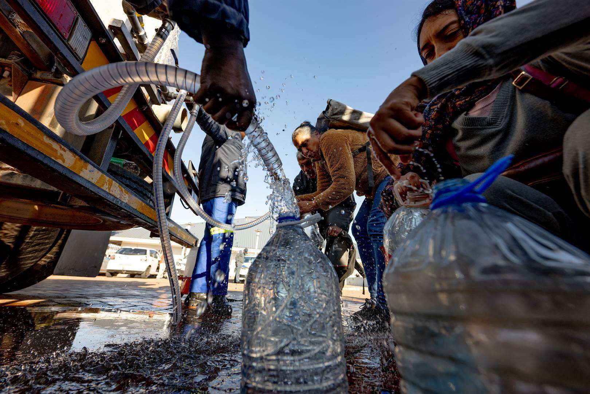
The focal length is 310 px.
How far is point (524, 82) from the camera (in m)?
1.041
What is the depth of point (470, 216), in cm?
79.9
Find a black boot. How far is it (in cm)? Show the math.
Location: (370, 317)
Endpoints: (350, 316), (389, 319)
Size in the image = sqrt((389 - 350)^2 + (319 - 316)^2) = 39 px
Actual size ≈ 24.1 cm
Distance from the camera = focal length * actual size / size in the image = 310 * 24.1 / 39 = 191.6 cm
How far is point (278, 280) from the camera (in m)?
1.191
